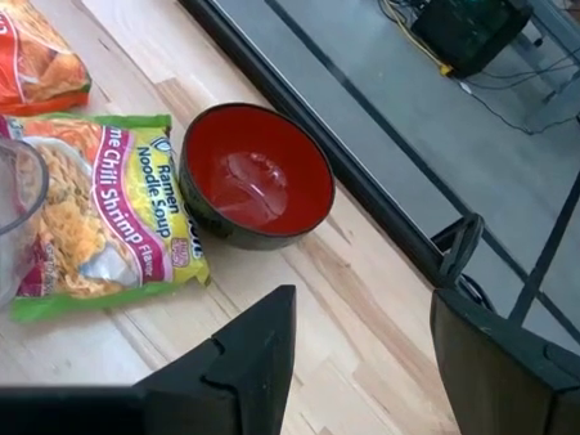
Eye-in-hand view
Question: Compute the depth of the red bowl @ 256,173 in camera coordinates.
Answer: Along the camera's viewing axis, the red bowl @ 256,173 is 331 millimeters out.

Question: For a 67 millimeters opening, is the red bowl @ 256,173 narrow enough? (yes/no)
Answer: no

